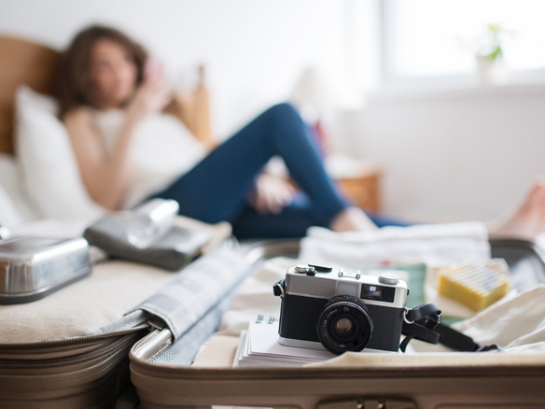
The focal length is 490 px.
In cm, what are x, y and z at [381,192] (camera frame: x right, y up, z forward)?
(54, 6, 247)

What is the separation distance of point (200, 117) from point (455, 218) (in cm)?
133

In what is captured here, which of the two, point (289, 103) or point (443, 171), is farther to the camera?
point (443, 171)

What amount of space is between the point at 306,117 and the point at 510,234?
1.35 metres

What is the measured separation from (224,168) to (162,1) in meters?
1.02

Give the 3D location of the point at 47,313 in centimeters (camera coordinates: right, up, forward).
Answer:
(-30, -14, 65)

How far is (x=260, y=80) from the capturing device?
7.89 ft

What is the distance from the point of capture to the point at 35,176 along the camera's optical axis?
1313 mm

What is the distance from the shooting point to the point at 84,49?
159 centimetres

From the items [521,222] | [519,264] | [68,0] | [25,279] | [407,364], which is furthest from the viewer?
[68,0]

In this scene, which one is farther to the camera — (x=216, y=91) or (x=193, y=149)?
(x=216, y=91)

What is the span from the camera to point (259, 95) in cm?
241

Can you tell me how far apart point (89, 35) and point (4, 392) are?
4.33ft

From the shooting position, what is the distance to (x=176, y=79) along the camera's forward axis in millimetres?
2040

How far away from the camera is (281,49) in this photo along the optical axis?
248cm

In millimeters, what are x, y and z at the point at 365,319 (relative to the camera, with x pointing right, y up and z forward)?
(106, -132, 568)

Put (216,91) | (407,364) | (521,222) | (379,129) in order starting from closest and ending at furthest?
(407,364) → (521,222) → (216,91) → (379,129)

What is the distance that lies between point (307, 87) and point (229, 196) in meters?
1.07

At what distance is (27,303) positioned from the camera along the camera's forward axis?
679 mm

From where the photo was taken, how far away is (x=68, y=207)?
1325mm

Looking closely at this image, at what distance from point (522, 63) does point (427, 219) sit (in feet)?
2.73

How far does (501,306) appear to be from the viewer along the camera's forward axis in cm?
74

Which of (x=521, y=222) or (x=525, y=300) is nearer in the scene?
(x=525, y=300)
